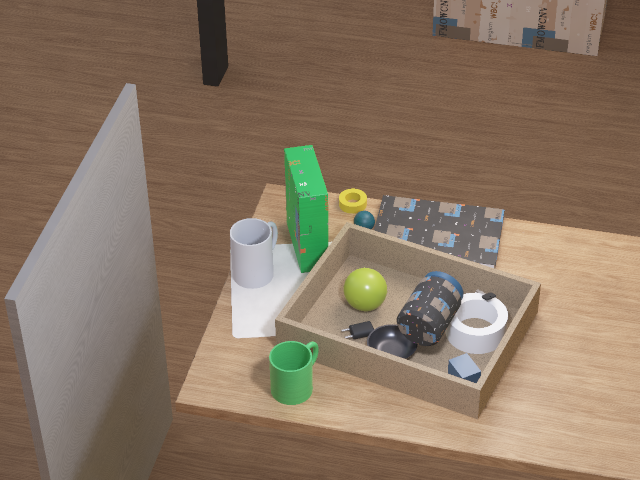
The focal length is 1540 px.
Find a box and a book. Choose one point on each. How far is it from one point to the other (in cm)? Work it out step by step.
Box: pixel (306, 206), depth ≈ 287.9 cm
Book: pixel (444, 227), depth ≈ 305.4 cm
Gap across the image ≈ 27.5 cm
Depth gap = 305.4 − 287.9 = 17.5 cm
Straight-line distance = √(gap across the image² + depth gap²) = √(27.5² + 17.5²) = 32.6 cm
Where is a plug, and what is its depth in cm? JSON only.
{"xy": [359, 330], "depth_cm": 284.0}
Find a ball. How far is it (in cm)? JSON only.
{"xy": [364, 219], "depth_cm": 305.0}
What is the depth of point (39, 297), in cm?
276.4
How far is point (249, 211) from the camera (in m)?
4.383
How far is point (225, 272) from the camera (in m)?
4.192
